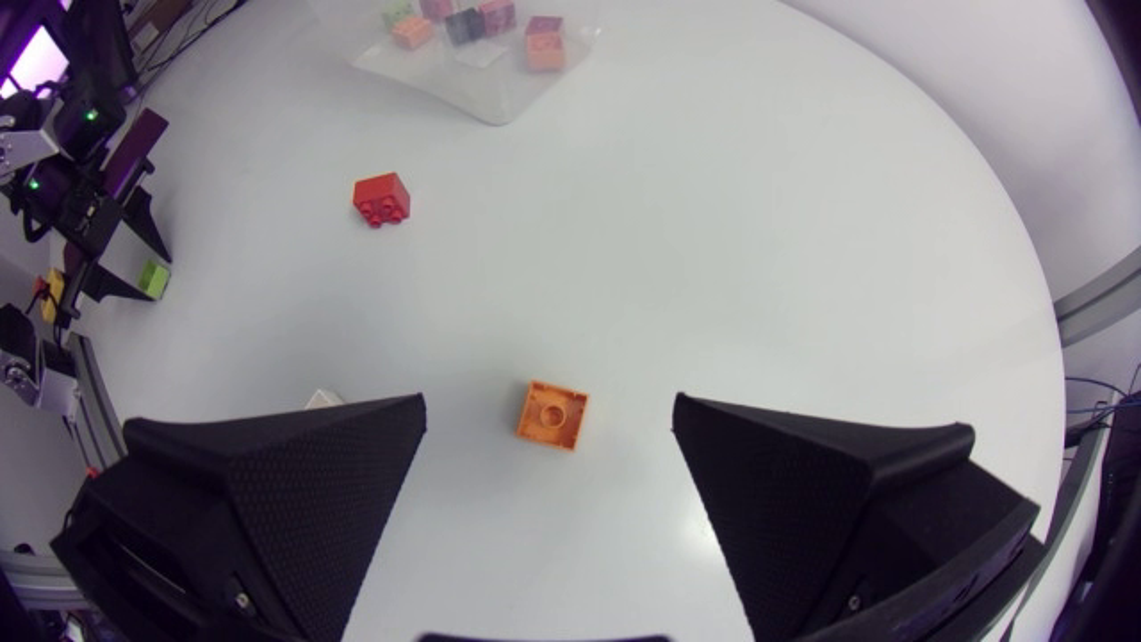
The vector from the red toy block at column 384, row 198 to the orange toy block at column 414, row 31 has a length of 12cm.
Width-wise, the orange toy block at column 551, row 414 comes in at 3cm.
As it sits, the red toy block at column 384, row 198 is 3cm tall.
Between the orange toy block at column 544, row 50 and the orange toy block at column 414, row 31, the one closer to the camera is the orange toy block at column 414, row 31.
